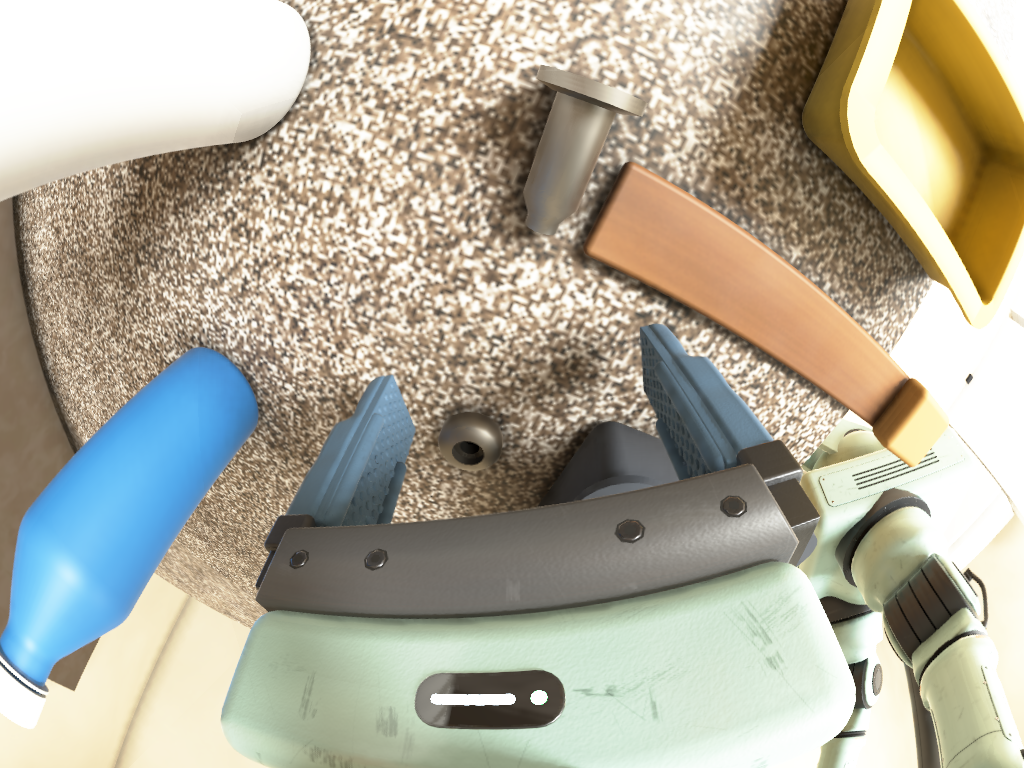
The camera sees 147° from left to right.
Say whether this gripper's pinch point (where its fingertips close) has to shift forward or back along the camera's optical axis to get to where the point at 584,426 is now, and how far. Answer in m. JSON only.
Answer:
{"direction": "forward", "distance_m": 0.040}

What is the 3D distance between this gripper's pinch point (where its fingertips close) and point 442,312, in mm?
46

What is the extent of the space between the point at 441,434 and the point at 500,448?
0.095 ft

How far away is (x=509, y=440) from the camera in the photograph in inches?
7.94

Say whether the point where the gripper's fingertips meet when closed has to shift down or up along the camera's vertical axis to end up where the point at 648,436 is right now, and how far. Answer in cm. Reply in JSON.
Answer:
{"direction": "down", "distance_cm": 2.7}

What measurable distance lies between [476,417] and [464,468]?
0.095ft

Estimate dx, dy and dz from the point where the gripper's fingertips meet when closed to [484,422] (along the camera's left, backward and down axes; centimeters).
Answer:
(1.6, -3.3, 1.9)

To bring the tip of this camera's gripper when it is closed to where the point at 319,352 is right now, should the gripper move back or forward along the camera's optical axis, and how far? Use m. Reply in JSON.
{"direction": "forward", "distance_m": 0.028}

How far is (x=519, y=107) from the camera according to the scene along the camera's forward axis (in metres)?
0.120

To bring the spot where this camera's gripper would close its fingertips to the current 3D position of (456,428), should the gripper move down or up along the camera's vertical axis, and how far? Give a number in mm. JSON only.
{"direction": "down", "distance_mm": 22}

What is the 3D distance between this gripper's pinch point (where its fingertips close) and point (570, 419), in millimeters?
49

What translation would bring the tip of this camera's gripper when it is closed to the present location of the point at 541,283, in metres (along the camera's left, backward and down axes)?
(-0.009, -0.003, -0.039)

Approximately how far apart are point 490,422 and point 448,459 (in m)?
0.029

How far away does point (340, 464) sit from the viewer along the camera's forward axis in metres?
0.107

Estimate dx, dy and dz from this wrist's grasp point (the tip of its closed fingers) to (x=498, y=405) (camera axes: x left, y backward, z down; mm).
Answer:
(9, -37, 11)

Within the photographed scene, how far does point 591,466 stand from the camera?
17.3 cm

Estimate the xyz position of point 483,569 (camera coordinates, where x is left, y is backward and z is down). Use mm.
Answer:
(4, -58, 29)

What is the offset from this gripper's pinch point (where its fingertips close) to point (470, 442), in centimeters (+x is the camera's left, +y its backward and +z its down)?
(2.4, -5.1, 3.1)

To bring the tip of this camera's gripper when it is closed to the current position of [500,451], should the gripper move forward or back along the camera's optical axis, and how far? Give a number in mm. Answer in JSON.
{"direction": "forward", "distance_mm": 38}

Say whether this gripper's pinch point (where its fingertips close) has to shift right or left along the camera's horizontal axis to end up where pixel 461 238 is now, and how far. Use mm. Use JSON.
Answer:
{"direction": "left", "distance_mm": 23}
